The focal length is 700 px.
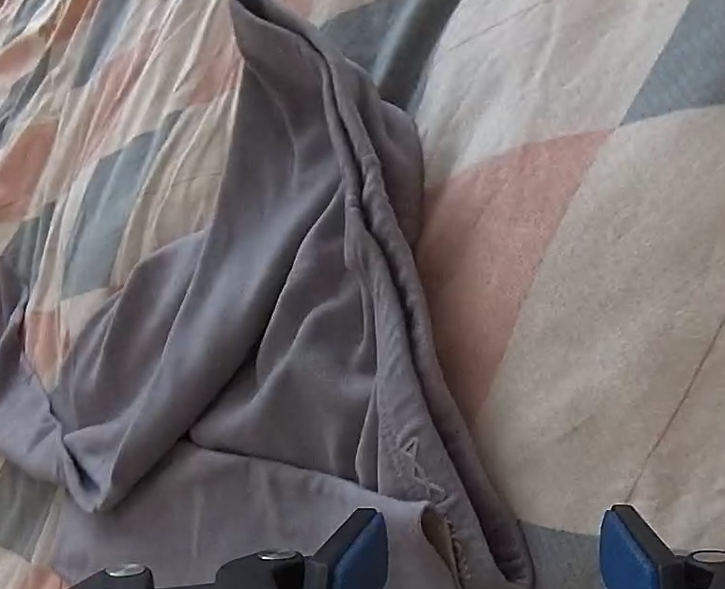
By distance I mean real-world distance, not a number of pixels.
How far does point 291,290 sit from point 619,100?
0.153 m

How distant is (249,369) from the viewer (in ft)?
1.034

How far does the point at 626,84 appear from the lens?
0.177m

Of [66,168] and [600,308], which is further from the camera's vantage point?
[66,168]

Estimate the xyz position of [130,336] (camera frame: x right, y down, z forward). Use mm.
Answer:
(-149, 24, 429)

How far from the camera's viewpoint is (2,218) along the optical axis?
2.556 feet

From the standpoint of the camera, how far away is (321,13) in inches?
13.03

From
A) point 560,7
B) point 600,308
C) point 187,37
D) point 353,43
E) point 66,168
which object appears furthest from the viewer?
point 66,168

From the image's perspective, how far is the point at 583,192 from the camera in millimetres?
178

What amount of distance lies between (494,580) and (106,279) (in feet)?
1.257

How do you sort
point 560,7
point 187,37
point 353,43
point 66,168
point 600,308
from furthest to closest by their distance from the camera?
1. point 66,168
2. point 187,37
3. point 353,43
4. point 560,7
5. point 600,308

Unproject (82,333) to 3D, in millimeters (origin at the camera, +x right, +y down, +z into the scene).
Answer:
(-211, 25, 494)

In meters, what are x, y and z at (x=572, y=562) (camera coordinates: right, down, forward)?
(0.054, 0.071, 0.169)

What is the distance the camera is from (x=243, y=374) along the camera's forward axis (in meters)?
0.320

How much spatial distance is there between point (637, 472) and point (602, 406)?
19 millimetres

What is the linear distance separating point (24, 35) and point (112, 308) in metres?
0.658

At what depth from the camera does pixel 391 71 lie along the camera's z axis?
0.267 metres

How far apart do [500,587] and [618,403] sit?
0.062m

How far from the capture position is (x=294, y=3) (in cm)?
35.2

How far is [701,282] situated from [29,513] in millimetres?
590

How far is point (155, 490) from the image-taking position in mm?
361

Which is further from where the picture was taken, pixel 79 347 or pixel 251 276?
pixel 79 347
